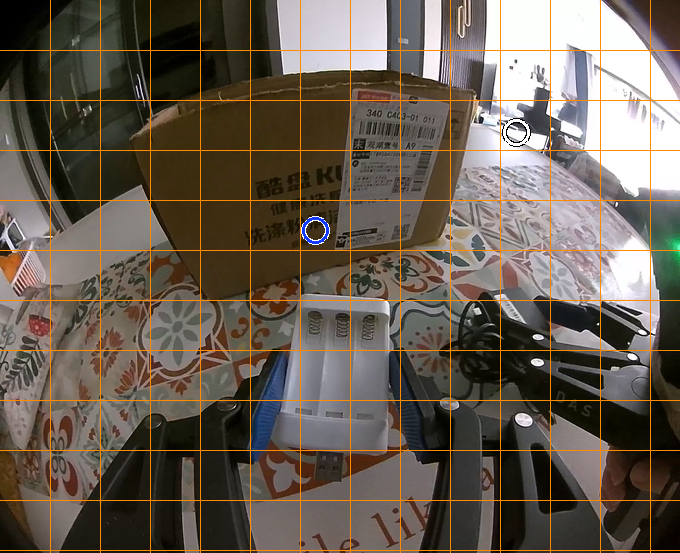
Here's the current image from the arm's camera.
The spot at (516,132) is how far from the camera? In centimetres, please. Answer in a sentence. From the look of it, the spot at (516,132) is 211.3 cm from the camera.
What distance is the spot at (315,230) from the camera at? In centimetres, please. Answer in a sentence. From where the picture was taken, the spot at (315,230) is about 19.0 cm away.
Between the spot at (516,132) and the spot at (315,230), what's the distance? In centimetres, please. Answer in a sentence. The straight-line distance between the spot at (516,132) and the spot at (315,230) is 338.6 cm.
